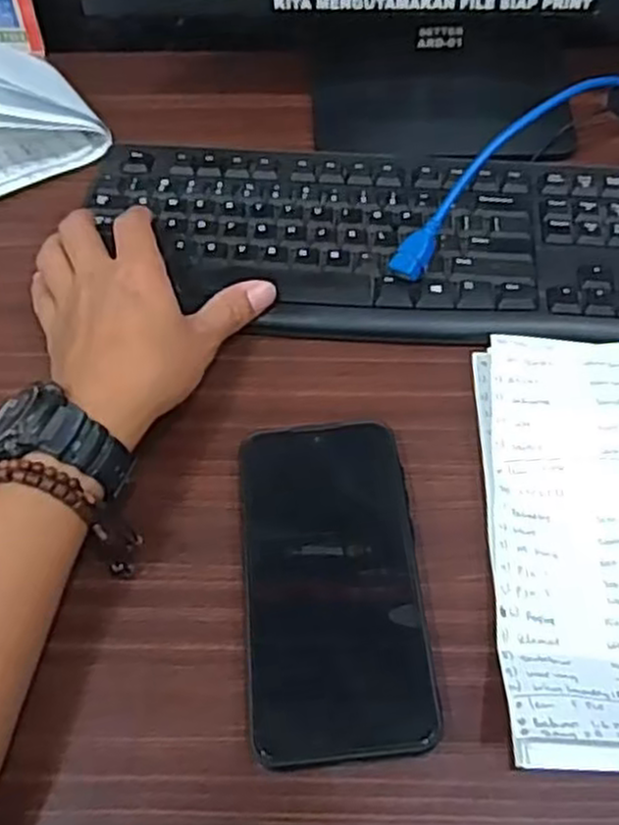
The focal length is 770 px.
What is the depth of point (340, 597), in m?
0.349
